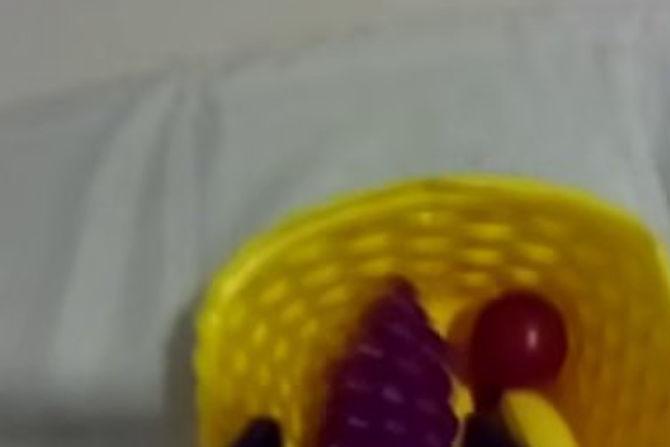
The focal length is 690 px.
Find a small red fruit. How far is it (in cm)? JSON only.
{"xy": [520, 339], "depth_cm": 31.0}
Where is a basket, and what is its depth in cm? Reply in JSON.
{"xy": [272, 286], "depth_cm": 26.9}
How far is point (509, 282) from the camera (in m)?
0.314
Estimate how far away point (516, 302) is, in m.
0.314
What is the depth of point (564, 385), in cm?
31.7
